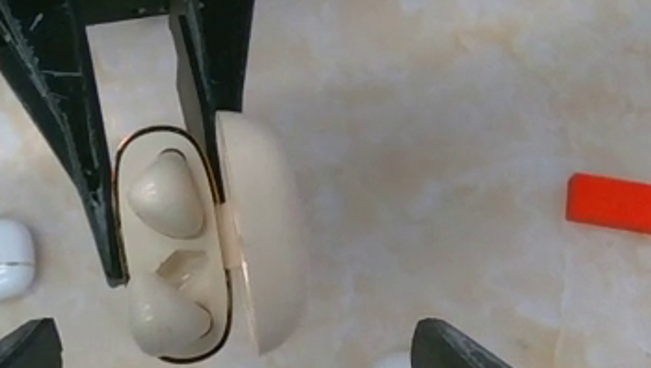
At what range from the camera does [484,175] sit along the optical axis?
0.478 metres

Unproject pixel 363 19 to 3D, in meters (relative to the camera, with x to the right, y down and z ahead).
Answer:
(0.022, -0.101, 0.506)

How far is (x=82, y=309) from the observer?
1.428 ft

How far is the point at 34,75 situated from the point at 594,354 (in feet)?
1.199

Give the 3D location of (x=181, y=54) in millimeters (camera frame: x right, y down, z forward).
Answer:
(-37, -32, 203)

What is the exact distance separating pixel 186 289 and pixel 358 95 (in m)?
0.330

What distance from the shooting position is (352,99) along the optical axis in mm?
488

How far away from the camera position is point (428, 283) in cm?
45.5

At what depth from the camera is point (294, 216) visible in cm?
16.6

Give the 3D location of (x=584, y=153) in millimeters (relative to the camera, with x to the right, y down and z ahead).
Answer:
(151, -17, 487)

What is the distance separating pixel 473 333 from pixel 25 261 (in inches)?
9.77

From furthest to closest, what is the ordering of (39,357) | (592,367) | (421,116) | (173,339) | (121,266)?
(421,116) → (592,367) → (121,266) → (173,339) → (39,357)

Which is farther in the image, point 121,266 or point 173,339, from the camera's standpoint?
point 121,266

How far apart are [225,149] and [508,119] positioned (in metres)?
0.351

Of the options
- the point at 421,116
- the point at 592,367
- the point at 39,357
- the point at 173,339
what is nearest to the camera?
the point at 39,357

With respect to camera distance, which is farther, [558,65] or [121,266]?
[558,65]

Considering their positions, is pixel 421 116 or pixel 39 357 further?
pixel 421 116

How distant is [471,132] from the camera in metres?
0.486

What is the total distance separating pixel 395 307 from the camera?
449mm

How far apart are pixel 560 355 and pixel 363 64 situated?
20.3 cm

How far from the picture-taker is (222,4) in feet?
0.587

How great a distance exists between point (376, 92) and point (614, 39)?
5.98 inches

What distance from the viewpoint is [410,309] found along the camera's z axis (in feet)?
1.474
